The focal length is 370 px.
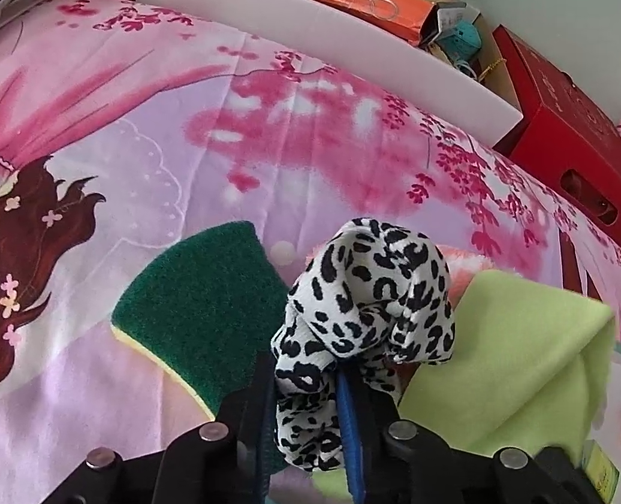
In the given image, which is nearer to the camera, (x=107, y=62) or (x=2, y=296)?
(x=2, y=296)

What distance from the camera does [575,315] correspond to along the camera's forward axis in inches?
4.50

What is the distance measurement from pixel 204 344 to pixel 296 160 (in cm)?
13.4

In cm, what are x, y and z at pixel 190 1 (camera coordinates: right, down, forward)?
(-11.0, -23.5, 27.2)

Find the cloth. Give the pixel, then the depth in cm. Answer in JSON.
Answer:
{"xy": [522, 365], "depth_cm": 11.6}

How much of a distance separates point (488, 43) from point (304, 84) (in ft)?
1.16

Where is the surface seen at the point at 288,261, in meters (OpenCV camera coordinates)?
(-0.011, 0.005, 0.194)

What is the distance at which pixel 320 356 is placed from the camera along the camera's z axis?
0.338 feet

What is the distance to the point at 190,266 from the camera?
14.1 centimetres

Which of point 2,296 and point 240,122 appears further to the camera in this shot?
point 240,122

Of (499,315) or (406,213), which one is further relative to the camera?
(406,213)

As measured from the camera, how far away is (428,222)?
9.53 inches

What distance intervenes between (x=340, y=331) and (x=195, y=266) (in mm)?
71

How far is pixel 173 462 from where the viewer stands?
0.06m

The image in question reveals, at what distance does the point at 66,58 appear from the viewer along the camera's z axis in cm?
20.1

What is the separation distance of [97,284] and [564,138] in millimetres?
491

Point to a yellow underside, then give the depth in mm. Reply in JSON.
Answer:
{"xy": [199, 308], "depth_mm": 135}

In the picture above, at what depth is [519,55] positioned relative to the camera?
407 mm

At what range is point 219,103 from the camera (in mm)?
224

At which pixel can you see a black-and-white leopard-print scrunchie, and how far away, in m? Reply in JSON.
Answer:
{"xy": [367, 299], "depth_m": 0.101}
